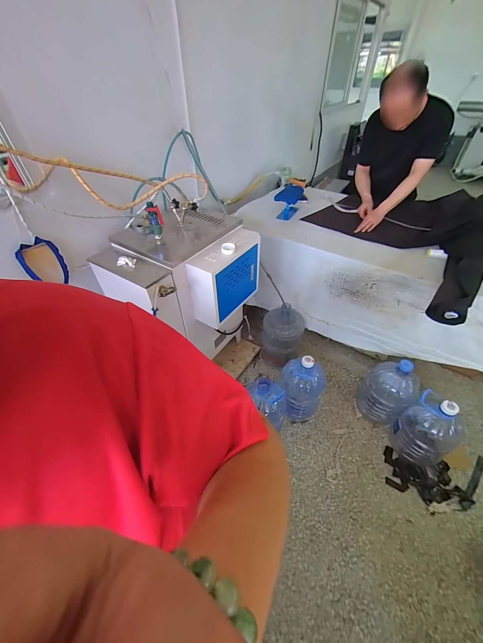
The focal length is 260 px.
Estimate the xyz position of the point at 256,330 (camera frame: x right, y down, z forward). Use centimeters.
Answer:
(12.5, 7.0, 208.9)

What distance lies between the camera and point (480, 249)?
116.1 cm

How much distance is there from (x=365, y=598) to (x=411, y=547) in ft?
0.957

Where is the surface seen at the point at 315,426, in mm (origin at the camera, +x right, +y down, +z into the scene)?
(444, 629, 1528)

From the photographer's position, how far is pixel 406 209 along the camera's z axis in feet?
5.789

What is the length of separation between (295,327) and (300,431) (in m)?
0.618

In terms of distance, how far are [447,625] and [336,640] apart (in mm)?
430

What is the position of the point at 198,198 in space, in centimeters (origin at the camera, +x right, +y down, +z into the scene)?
(-19.6, -55.7, 115.8)

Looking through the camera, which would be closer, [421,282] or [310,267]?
[421,282]

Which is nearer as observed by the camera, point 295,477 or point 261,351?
point 295,477

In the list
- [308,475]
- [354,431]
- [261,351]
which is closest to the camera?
[308,475]

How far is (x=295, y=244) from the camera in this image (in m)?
1.365

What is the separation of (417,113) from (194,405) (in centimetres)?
186.0

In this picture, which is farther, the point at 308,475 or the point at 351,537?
the point at 308,475

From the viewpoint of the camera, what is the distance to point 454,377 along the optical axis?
175.1 cm

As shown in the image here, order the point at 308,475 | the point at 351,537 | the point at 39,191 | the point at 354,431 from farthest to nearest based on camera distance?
the point at 354,431, the point at 308,475, the point at 351,537, the point at 39,191

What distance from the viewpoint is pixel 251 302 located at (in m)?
1.819

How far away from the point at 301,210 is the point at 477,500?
190.1 cm

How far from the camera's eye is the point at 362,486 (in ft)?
4.248

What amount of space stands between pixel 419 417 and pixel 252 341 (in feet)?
3.712

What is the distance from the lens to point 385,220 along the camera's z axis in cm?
160.9

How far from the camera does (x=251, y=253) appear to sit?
1236 mm

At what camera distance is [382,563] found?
1.081m
